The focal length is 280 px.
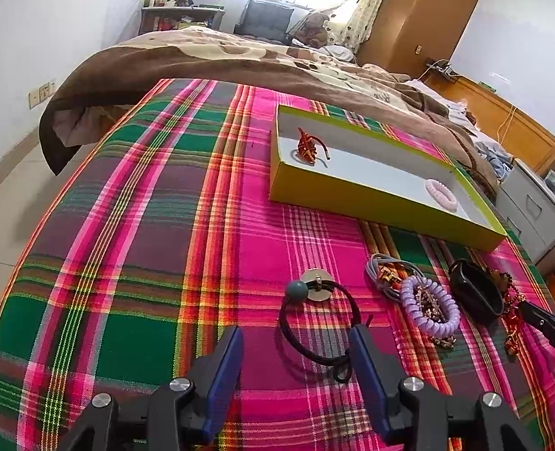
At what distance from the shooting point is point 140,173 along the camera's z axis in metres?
0.20

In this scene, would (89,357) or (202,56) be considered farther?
(202,56)

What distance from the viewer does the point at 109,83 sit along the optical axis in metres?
0.57

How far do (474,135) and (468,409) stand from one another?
163.5 cm

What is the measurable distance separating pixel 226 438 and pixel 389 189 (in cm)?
27.6

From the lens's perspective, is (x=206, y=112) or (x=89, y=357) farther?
(x=206, y=112)

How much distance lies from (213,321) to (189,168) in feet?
0.45

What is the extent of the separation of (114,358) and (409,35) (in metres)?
2.63

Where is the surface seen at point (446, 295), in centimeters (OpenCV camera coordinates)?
(12.4, 4.8, 17.0)

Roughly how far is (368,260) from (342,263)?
0.02m

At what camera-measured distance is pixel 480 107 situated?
1.41m

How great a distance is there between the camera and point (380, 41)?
6.725 feet

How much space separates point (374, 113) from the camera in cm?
81.7

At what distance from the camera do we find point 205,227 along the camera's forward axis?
175 mm

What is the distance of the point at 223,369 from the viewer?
82mm

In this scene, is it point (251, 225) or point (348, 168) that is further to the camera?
point (348, 168)

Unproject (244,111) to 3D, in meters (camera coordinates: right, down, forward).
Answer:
(-0.046, -0.153, 0.346)

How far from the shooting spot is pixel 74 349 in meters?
0.09

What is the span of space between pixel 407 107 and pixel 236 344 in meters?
1.41

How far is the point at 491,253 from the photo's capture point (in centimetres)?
26.5

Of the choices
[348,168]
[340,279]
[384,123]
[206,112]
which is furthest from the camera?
[384,123]

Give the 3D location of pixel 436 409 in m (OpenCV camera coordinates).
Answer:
(0.044, 0.050, 0.054)

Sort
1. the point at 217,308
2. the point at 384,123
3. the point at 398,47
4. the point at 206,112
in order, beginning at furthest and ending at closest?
the point at 398,47 → the point at 384,123 → the point at 206,112 → the point at 217,308
